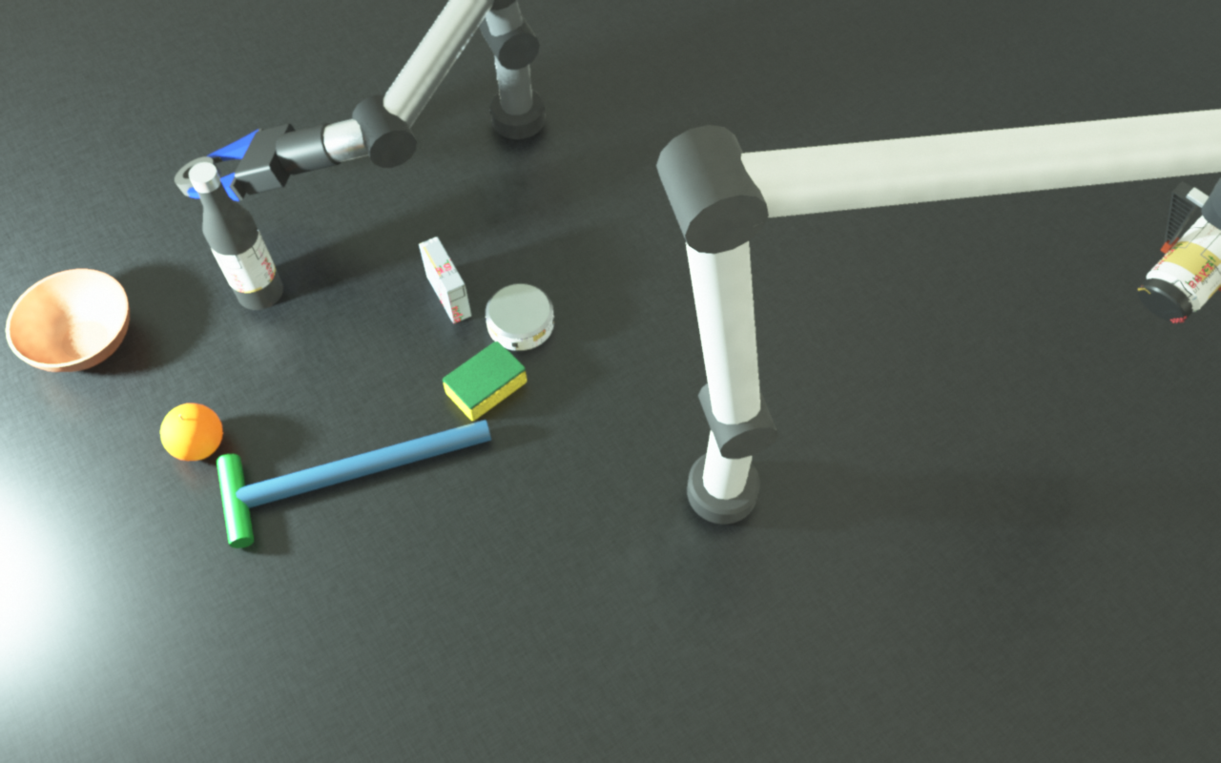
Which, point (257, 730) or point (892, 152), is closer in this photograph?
point (892, 152)

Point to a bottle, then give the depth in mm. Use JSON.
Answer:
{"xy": [236, 242], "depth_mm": 1288}

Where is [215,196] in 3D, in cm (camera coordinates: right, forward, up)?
(-45.4, 123.7, 21.2)

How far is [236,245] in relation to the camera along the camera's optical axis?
1.291 metres

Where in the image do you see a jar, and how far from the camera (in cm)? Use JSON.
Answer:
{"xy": [1185, 275], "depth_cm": 108.4}

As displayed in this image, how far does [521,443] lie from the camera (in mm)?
1303

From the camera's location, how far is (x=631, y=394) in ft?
4.386

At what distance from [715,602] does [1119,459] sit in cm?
52.3

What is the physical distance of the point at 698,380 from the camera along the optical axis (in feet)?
4.420

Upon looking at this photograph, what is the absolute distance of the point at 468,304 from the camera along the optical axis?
137.5cm

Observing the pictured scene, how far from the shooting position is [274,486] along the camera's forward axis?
1.246 meters

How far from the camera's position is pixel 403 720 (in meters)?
1.135

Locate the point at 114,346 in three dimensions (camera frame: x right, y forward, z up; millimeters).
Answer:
(-612, 1330, 43)

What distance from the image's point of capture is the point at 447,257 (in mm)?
1357

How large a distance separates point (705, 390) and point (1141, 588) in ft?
1.822

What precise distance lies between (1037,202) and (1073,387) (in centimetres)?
29.7

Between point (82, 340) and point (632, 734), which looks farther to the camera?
point (82, 340)

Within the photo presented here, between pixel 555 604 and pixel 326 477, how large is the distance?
30.7cm
